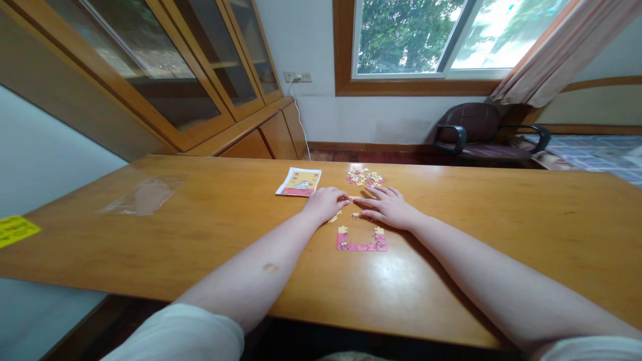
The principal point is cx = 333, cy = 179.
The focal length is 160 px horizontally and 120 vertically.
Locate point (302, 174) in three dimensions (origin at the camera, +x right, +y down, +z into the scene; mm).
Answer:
(-103, -23, 518)

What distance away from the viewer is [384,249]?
0.320m

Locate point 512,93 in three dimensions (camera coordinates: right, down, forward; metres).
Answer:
(1.400, -0.902, 1.224)

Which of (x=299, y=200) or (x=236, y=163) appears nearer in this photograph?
(x=299, y=200)

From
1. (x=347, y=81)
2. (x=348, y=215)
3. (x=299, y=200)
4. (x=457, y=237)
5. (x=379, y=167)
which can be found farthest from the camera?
(x=347, y=81)

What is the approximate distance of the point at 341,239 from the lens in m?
0.335

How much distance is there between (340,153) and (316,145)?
33.7 cm

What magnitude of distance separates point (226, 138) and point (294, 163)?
0.476m

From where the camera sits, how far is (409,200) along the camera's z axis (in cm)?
43.5

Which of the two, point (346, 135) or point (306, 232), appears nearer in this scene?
point (306, 232)

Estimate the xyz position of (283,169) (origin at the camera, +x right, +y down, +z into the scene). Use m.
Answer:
(-0.175, -0.050, 0.543)

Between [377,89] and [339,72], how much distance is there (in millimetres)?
385

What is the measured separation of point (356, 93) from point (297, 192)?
1.520 m

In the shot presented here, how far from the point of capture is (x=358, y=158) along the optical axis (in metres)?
1.879

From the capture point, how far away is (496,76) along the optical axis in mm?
1187

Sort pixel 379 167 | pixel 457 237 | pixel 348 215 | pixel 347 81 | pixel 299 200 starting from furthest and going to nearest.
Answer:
pixel 347 81 > pixel 379 167 > pixel 299 200 > pixel 348 215 > pixel 457 237

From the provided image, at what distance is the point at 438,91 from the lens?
1.432m

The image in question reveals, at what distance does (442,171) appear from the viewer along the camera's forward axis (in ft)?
1.680

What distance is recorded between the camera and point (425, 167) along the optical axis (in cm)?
53.9

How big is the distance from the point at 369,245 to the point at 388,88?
1.725m

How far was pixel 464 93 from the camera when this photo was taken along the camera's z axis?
142.7 centimetres

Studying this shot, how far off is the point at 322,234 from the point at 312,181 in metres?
0.218

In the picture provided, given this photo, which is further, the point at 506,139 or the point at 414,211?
the point at 506,139
